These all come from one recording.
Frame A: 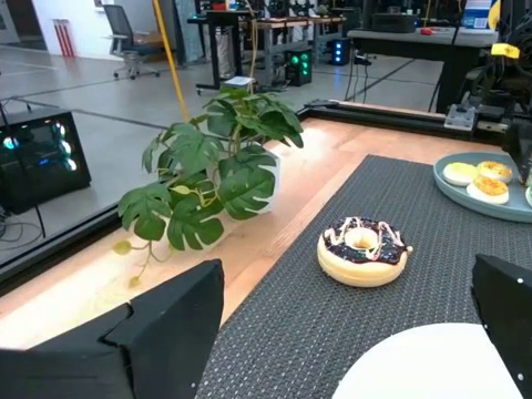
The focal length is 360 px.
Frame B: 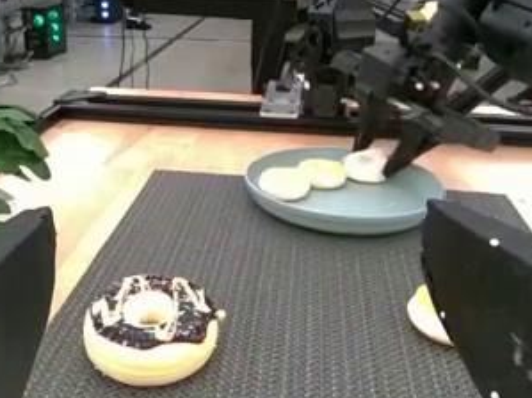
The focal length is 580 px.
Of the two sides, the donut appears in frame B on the left.
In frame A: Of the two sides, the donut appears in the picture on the right.
